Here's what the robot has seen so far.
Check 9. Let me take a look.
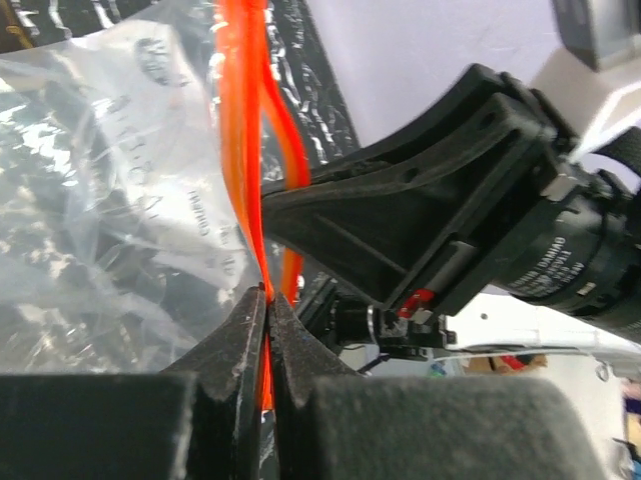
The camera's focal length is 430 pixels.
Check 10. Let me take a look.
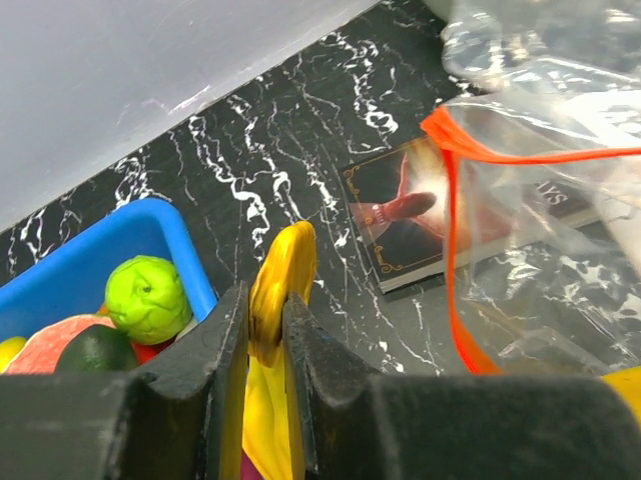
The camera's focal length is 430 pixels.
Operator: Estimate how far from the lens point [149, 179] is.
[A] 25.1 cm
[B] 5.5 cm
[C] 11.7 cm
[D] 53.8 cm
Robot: D
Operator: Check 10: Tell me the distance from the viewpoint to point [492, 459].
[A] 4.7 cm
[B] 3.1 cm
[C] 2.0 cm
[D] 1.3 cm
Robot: B
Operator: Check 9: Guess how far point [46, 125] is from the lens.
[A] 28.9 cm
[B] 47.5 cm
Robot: A
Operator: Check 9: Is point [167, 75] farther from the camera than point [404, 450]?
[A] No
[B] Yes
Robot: B
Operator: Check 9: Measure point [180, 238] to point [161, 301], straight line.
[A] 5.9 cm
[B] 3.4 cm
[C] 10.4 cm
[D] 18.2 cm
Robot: A
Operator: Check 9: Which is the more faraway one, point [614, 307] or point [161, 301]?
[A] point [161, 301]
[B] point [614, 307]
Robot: A
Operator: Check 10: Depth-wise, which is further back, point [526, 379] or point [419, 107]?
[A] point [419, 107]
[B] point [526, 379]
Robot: A
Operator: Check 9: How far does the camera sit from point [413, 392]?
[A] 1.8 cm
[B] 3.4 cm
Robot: B
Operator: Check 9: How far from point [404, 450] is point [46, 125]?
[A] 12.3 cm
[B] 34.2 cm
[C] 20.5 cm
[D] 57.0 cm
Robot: B
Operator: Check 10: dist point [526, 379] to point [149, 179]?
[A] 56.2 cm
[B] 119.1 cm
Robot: A
